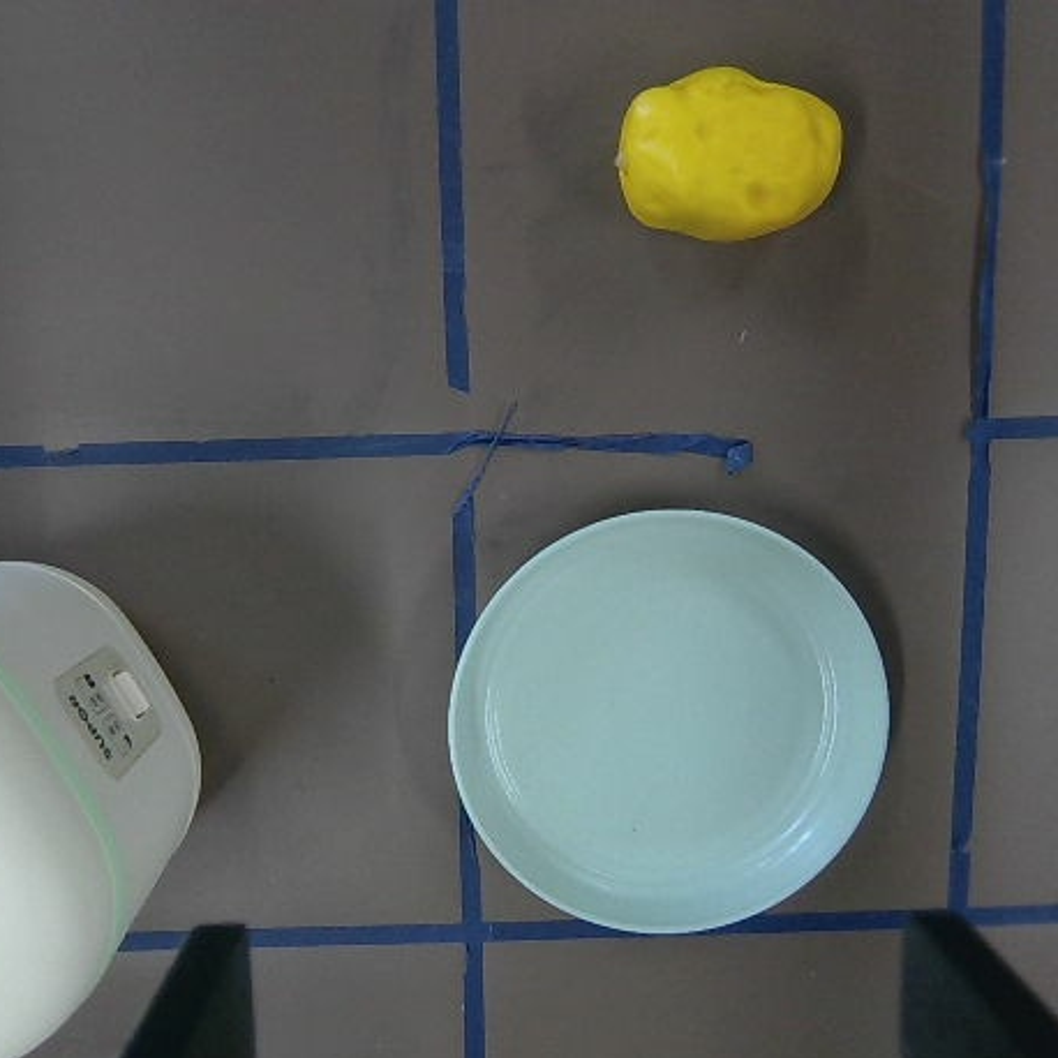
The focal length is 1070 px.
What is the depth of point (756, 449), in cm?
49.3
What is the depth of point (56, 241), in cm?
47.8
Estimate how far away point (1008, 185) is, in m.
0.475
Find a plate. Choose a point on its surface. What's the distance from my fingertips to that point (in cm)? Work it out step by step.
Where the fingertips would meet: at (568, 941), depth: about 16.0 cm
Plate: at (673, 710), depth: about 50.3 cm
Ahead = object depth - fingertip depth = 50.3 - 16.0 = 34.3 cm
Right of the fingertips: about 7.4 cm
Down from the fingertips: about 1.5 cm
Total distance = sqrt(ahead^2 + right^2 + down^2) = sqrt(34.3^2 + 7.4^2 + 1.5^2) = 35.1 cm
